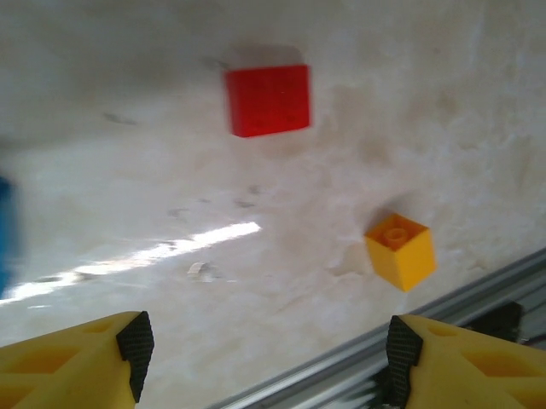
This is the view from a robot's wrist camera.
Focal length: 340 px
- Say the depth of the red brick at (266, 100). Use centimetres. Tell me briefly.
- Close to 16.2 cm.
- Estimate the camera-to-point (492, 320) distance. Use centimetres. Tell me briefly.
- I'd say 35.0 cm.
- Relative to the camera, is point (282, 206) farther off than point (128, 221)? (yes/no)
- yes
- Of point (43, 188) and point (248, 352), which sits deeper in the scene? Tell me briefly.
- Probably point (248, 352).
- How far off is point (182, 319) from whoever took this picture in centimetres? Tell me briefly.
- Point (182, 319) sits about 20.0 cm away.
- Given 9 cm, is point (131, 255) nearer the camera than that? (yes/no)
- no
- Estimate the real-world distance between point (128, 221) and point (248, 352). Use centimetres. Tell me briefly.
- 12.5 cm
